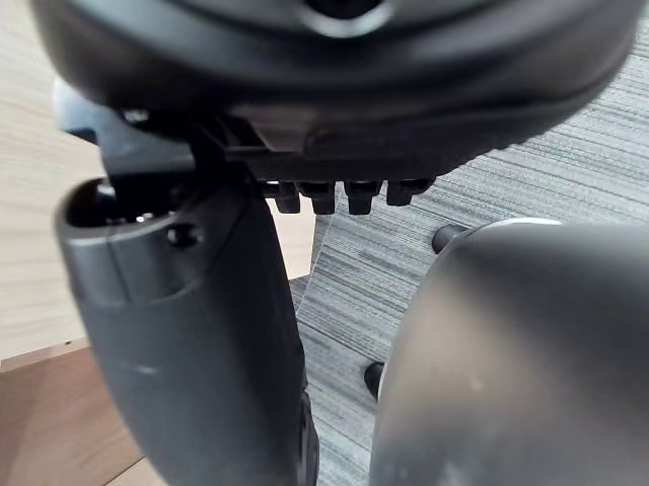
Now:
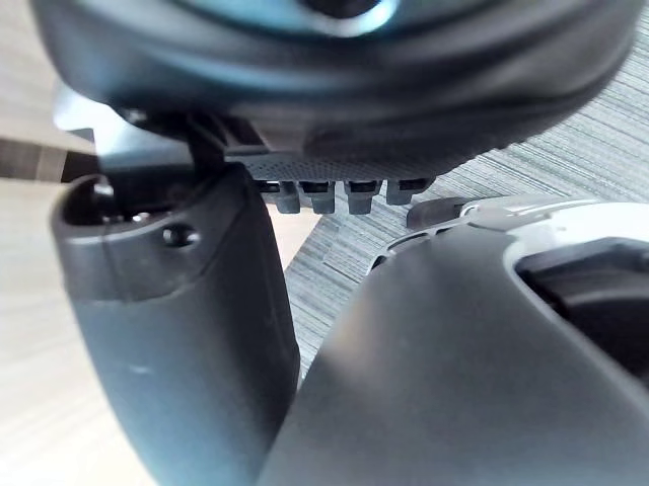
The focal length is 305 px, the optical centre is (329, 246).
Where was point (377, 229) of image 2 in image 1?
[341, 284]
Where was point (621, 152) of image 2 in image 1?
[563, 195]
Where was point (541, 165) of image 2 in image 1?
[485, 214]
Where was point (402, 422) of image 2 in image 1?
out of view
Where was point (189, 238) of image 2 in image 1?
moved
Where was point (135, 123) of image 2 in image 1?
moved
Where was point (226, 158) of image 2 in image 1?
on the gripper
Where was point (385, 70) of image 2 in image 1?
on the gripper
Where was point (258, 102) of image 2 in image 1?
on the gripper
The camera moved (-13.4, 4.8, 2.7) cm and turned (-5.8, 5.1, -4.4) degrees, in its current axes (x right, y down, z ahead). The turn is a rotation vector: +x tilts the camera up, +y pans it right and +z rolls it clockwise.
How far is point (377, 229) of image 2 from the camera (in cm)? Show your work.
In image 1: (341, 284)
Lens distortion: small
Without the rotation = (341, 284) rotated by (5.8, -5.1, 4.4) degrees = (312, 253)
Disparity in x = 312 - 377 = -65 px
Pixels from centre = 312 - 329 = -17 px
Depth = (focal length · move right - pixels from centre · move ahead) / disparity = (305 · (-13.4) - (-17) · 2.7) / (-65) = (-4087 - (-45.9)) / (-65) = -4041.1 / (-65) = 62.2 cm
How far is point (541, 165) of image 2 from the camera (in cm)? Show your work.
In image 1: (485, 214)
Lens distortion: small
Without the rotation = (485, 214) rotated by (5.8, -5.1, 4.4) degrees = (457, 195)
Disparity in x = 457 - 541 = -84 px
Pixels from centre = 457 - 329 = 128 px
Depth = (focal length · move right - pixels from centre · move ahead) / disparity = (305 · (-13.4) - 128 · 2.7) / (-84) = (-4087 - 345.6) / (-84) = -4432.6 / (-84) = 52.8 cm
